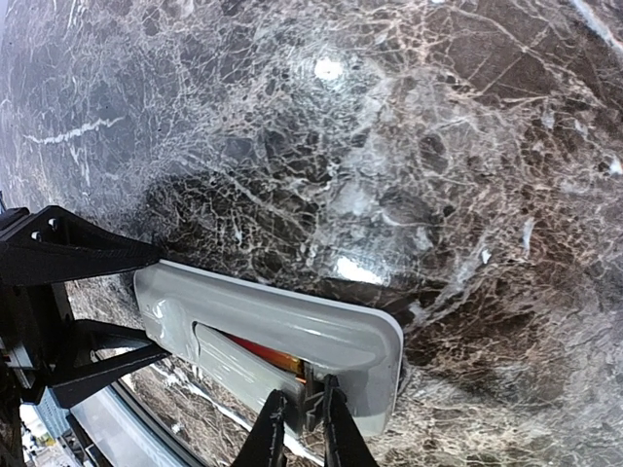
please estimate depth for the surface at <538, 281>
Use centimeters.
7.6cm
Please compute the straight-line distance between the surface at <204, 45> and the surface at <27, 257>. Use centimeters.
11.6cm
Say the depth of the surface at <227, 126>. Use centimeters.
12.0cm
